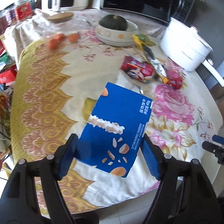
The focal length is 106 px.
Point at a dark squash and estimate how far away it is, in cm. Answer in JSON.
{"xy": [113, 23], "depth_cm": 26.5}
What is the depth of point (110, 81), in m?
0.26
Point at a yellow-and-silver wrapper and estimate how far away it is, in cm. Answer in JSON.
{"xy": [154, 60], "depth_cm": 24.8}
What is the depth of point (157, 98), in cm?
26.2
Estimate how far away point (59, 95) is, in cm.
22.2
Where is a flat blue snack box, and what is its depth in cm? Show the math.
Pixel: (118, 127)
Edges: (88, 119), (141, 140)
Size in the image = sqrt((141 - 88)**2 + (140 - 119)**2) = 57 px
Actual size ~ 5.7 cm
Depth = focal length * actual size / size in the image = 106 * 5.7 / 57 = 10.6 cm
